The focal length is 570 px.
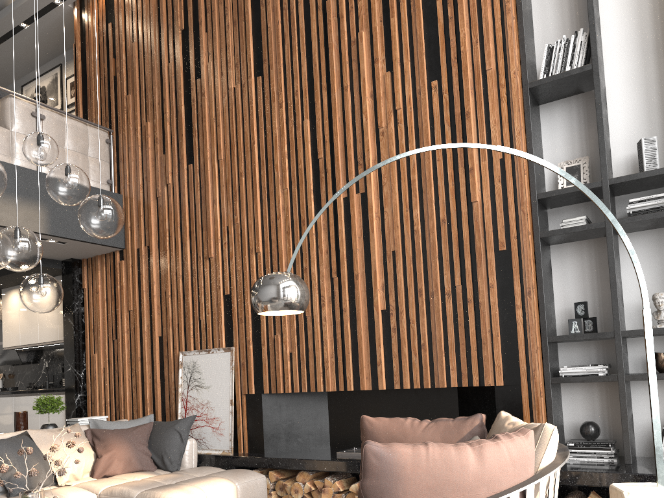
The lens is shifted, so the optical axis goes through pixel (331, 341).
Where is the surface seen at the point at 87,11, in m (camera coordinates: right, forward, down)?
(-2.88, 6.70, -3.89)

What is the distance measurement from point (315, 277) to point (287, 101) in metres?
1.64

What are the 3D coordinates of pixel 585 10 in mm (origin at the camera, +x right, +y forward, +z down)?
(1882, 4218, -2462)

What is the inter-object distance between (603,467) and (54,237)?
17.2 feet

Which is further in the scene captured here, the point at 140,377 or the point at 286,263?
the point at 140,377

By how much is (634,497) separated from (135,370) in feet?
16.3

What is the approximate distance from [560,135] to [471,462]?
3.18 meters

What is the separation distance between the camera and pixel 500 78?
404cm

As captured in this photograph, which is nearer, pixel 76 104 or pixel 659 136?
pixel 659 136

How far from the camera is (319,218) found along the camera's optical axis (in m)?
4.85

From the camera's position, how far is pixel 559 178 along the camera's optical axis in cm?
416

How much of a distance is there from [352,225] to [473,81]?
1.38 m

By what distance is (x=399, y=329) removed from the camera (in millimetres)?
4452

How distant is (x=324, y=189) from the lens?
4.85 m

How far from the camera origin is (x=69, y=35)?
743cm

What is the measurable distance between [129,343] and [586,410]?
457cm

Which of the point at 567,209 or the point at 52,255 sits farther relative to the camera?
the point at 52,255

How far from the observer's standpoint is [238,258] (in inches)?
210

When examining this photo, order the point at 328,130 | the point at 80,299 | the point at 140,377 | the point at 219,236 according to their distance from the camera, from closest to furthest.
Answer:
the point at 328,130 < the point at 219,236 < the point at 140,377 < the point at 80,299

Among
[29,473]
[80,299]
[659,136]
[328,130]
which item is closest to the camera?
[29,473]

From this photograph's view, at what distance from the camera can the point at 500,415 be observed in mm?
3071

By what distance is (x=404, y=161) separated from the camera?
14.5 ft

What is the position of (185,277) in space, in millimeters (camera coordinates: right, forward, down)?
(-1482, 5729, -648)
